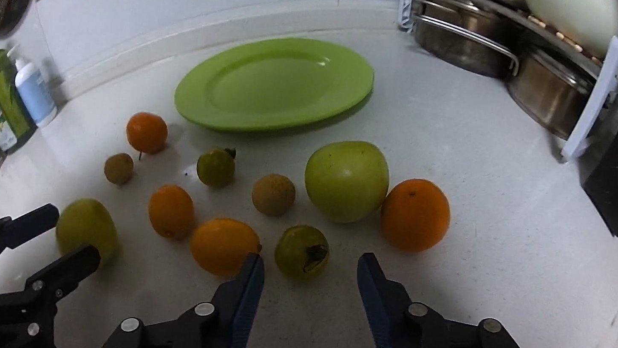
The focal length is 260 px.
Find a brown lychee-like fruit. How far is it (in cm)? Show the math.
Location: (273, 194)
Endpoints: (252, 190), (294, 200)
Apparent size = sqrt((294 - 252)^2 + (200 - 190)^2) = 43 px
Physical size ≈ 2.7 cm
Distance = focal length * physical size / apparent size = 260 * 2.7 / 43 = 16.3 cm
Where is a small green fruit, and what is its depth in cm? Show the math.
Location: (302, 251)
Endpoints: (289, 277), (315, 228)
Apparent size = sqrt((315 - 289)^2 + (277 - 228)^2) = 55 px
Physical size ≈ 2.9 cm
Distance = focal length * physical size / apparent size = 260 * 2.9 / 55 = 13.7 cm
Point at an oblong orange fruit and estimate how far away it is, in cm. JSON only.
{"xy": [224, 245], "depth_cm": 12.6}
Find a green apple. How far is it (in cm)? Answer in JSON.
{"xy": [345, 181], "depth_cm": 13.5}
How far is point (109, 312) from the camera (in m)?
0.119
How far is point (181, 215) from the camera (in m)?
0.145
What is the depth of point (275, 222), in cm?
16.6
